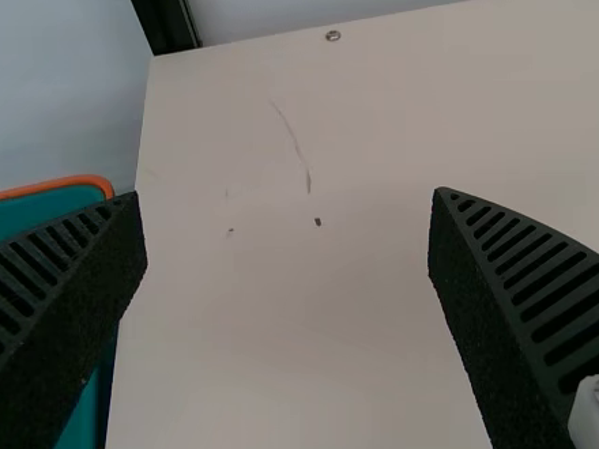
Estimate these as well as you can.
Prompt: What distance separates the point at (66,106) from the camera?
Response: 58.0 cm.

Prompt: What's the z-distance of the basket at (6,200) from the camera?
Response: 47.7 cm.

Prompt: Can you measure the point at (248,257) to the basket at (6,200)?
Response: 26.7 cm.

